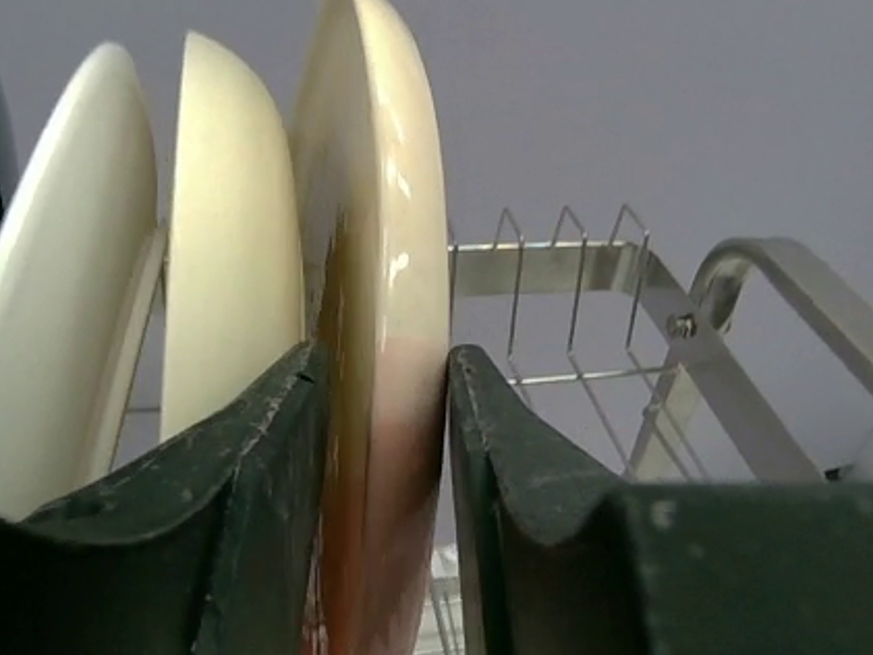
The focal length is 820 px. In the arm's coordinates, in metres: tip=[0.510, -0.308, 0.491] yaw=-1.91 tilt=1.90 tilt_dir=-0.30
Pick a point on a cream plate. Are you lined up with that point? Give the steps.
Cream plate: at (382, 581)
Going straight down, the gripper lands at: (386, 360)
Offset right in the image ≈ 0.003 m
Offset up in the image ≈ -0.032 m
Image right, in the arm's axes = (cos(yaw), sin(yaw)) = (cos(-1.91), sin(-1.91)) = (-0.333, -0.943)
Image up, in the arm's axes = (-sin(yaw), cos(yaw)) = (0.943, -0.333)
Move = offset right × image right + offset up × image up = 0.003 × (-0.333, -0.943) + (-0.032) × (0.943, -0.333) = (-0.031, 0.008) m
New position = tip + move = (0.510, -0.308) + (-0.031, 0.008) = (0.479, -0.300) m
Distance to move = √((-0.031)² + 0.008²) = 0.032 m
Lined up (within 0.02 m)? 0.032 ≥ 0.02, so no
